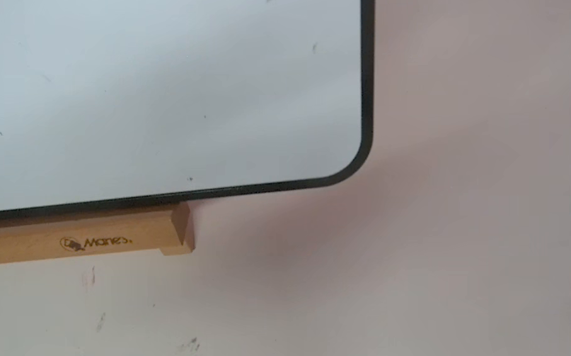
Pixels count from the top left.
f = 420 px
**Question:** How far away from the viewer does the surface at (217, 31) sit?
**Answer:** 171 mm

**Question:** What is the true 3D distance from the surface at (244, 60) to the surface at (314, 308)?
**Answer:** 135 mm

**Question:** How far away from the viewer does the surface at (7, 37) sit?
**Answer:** 173 mm

